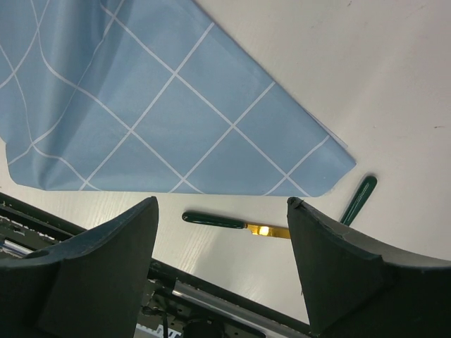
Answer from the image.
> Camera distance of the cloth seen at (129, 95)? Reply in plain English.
About 12.1 in.
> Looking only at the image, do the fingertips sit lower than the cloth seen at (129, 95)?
Yes.
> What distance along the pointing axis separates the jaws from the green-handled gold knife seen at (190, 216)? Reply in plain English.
4.0 in or so.
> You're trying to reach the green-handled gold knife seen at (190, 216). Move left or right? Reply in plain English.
Confirmed: left.
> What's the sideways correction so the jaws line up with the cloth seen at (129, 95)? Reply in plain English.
Approximately 4.1 in to the left.
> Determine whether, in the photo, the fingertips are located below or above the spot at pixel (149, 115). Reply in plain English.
In the photo, the fingertips are below the spot at pixel (149, 115).
